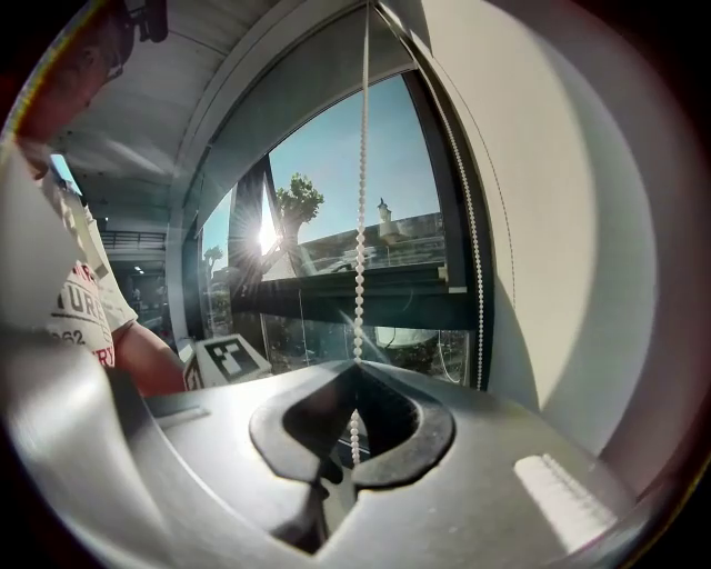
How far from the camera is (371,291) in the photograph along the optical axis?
0.373 m

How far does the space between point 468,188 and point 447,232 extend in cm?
8.9

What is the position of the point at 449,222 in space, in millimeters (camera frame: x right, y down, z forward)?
(165, -109, 283)

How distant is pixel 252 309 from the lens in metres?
0.657

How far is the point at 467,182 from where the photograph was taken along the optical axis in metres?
0.241

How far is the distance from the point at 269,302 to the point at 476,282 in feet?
2.100

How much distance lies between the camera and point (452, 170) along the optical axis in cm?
26.6

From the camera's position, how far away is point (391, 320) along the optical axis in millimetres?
361

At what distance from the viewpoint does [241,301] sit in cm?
69.2

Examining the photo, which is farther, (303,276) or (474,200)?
(303,276)

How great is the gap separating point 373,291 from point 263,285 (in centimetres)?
47.0

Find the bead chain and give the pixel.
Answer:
(361, 221)

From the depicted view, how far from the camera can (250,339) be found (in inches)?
27.61

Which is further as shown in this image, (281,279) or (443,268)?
(281,279)

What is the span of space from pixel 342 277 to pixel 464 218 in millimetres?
298

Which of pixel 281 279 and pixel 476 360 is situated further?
pixel 281 279

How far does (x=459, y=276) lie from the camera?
28.0 cm

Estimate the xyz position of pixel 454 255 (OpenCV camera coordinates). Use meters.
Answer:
(0.172, -0.048, 0.283)
